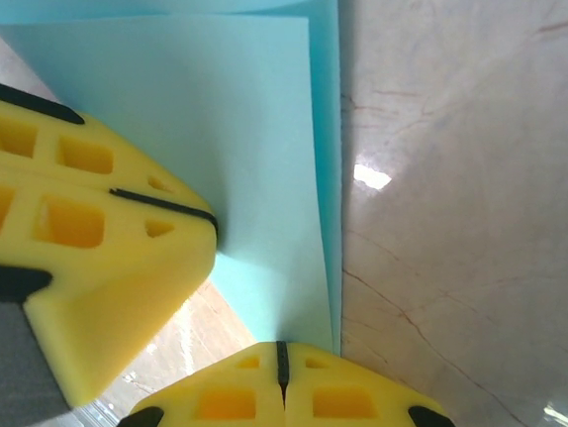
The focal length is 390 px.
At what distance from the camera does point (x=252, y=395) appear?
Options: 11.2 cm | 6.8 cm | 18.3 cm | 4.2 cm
6.8 cm
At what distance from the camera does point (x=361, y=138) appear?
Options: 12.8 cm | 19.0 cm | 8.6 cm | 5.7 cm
5.7 cm
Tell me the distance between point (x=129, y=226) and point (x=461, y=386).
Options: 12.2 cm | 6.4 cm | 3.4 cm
6.4 cm
